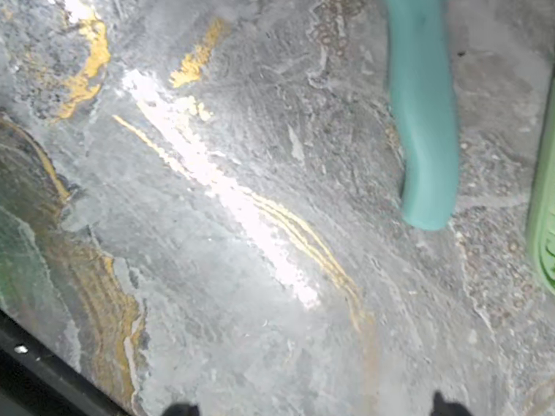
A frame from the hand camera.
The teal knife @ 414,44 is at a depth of 13.1 centimetres.
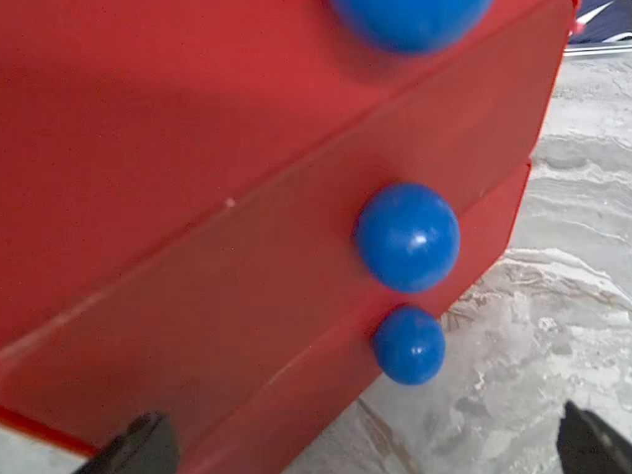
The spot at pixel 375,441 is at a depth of 19.8 centimetres.
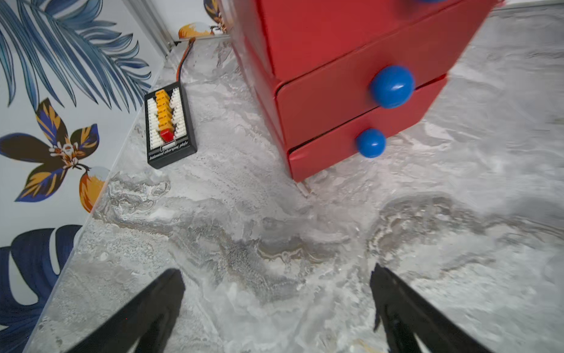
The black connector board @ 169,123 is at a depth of 31.2 centimetres.
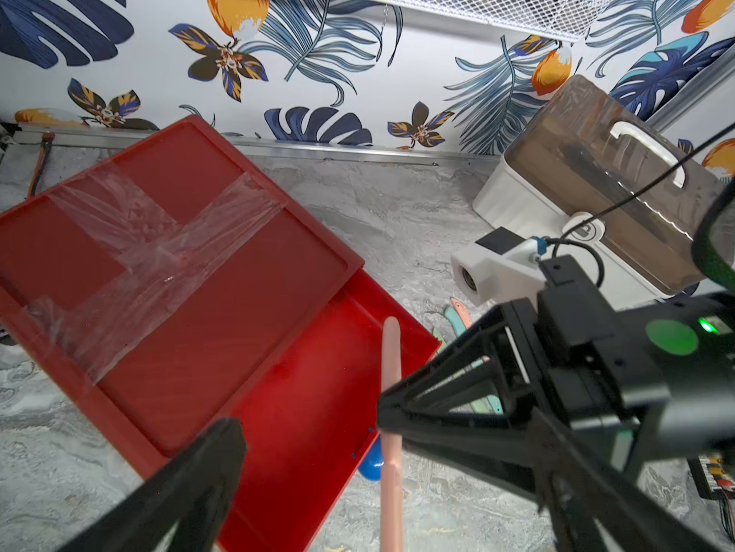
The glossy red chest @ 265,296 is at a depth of 23.8 centimetres.
